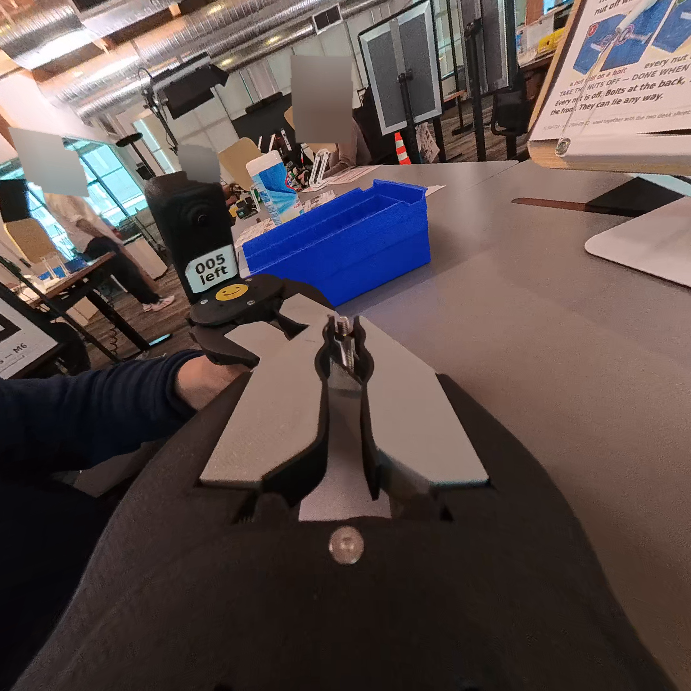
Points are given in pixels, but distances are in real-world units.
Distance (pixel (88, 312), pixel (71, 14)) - 379.4 cm.
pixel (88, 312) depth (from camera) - 490.9 cm.
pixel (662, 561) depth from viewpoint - 13.5 cm.
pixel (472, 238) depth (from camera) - 44.4 cm.
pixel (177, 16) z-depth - 440.2 cm.
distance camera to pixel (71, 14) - 275.2 cm.
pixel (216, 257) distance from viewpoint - 21.9 cm.
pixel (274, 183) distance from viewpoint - 67.5 cm.
